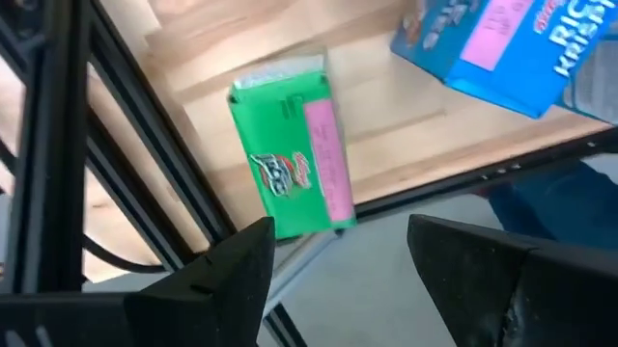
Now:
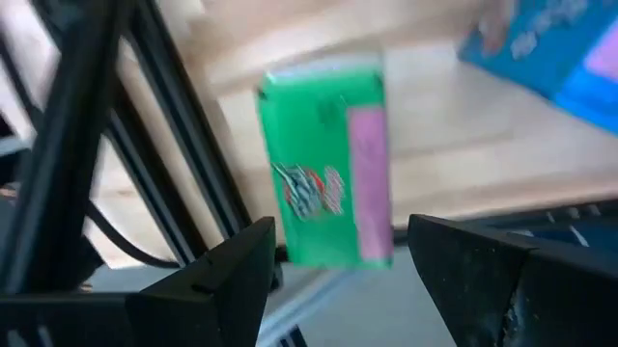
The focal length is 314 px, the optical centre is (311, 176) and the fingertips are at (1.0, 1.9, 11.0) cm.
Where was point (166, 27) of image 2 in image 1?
[125, 44]
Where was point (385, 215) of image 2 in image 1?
[346, 184]
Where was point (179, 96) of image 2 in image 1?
[146, 108]
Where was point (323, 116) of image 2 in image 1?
[285, 112]
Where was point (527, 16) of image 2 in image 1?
[432, 14]
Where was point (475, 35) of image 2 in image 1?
[401, 30]
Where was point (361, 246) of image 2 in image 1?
[329, 211]
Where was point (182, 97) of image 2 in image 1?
[150, 109]
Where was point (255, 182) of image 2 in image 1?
[226, 179]
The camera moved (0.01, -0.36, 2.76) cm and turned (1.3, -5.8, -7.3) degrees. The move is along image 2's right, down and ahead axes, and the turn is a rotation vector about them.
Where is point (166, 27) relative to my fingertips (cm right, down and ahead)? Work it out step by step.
Same point in image 1: (125, 44)
Lens distortion: small
Corrected for the turn = (125, 44) rotated by (-1.3, 5.8, 7.3) degrees = (183, 39)
Shift in x = 183 - 166 = 17 px
Pixels from centre = 183 - 311 = -128 px
Depth = (focal length × move right - pixels from centre × move ahead) / shift = (314 × 0.01 - (-128) × 2.76) / 17 = (3.14 - (-353.28)) / 17 = 356.42 / 17 = 21.0 cm
Right of the camera ≈ -9.8 cm
Down from the camera ≈ -10.1 cm
Offset = (right, down, depth) - fingertips = (-9.8, -10.1, 21.0) - (1.0, 1.9, 11.0) = (-10.8, -12.0, 10.0) cm
Would closing now pinch that exact spot? no
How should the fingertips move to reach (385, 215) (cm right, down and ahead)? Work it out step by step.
Same point in image 1: (346, 184)
Lens distortion: small
Corrected for the turn = (346, 184) rotated by (-1.3, 5.8, 7.3) degrees = (377, 198)
Shift in y = 198 - 215 = -17 px
Pixels from centre = 198 - 176 = 22 px
Depth = (focal length × move down - pixels from centre × move ahead) / shift = (314 × (-0.36) - 22 × 2.76) / (-17) = (-113.04 - 60.72) / (-17) = -173.76 / (-17) = 10.2 cm
Right of the camera = (x - centre x) × depth / focal length = (385 - 311) × 10.2 / 314 = 2.4 cm
Down from the camera = (y - centre y) × depth / focal length = (215 - 176) × 10.2 / 314 = 1.3 cm
Offset = (right, down, depth) - fingertips = (2.4, 1.3, 10.2) - (1.0, 1.9, 11.0) = (1.4, -0.6, -0.8) cm
Would closing now pinch that exact spot? yes
